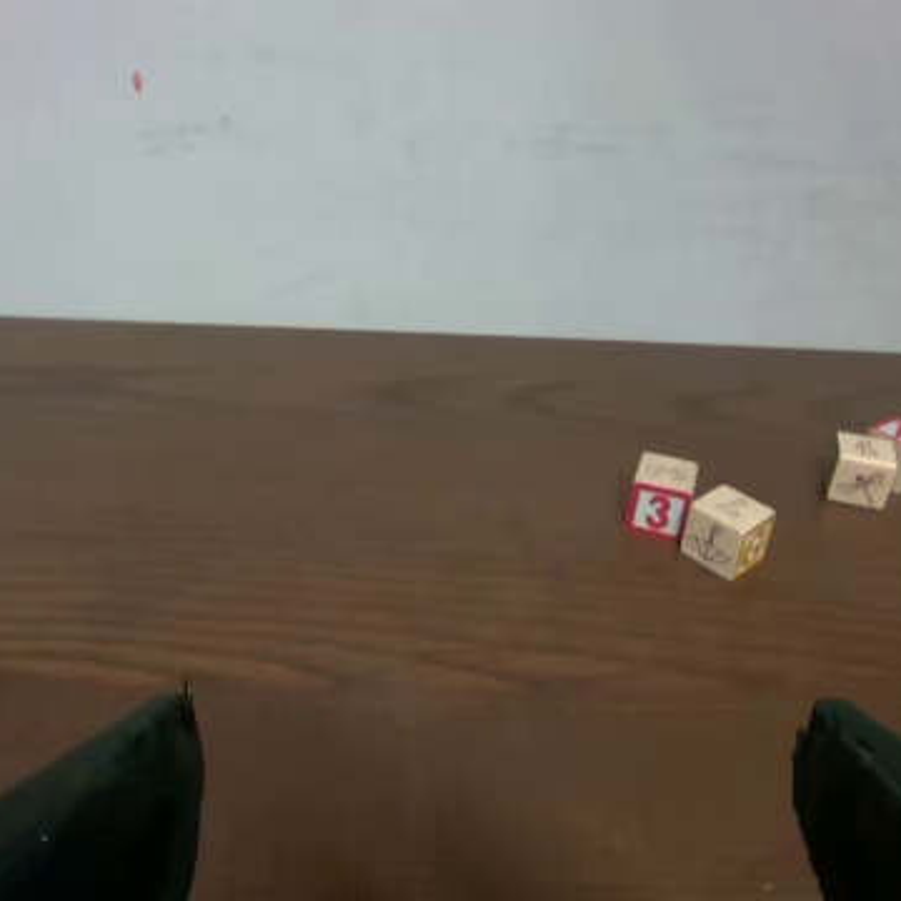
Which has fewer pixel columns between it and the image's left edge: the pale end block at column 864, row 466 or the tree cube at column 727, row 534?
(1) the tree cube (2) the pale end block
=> 1
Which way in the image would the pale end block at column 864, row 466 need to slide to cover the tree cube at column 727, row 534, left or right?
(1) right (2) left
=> 2
